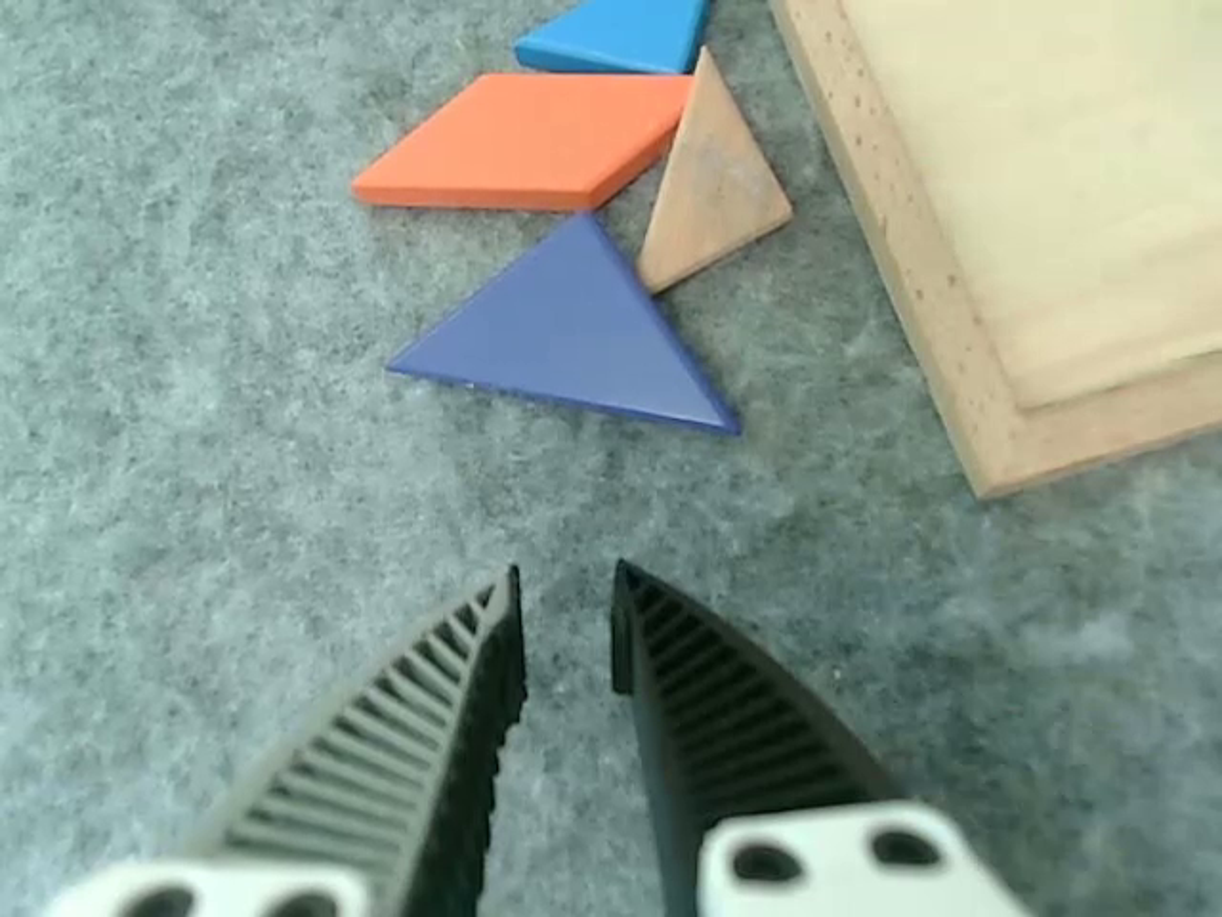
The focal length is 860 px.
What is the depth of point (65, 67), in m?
0.204
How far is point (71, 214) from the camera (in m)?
0.193
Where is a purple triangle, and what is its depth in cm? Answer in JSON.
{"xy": [564, 337], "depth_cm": 15.5}
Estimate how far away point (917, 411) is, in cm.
15.2
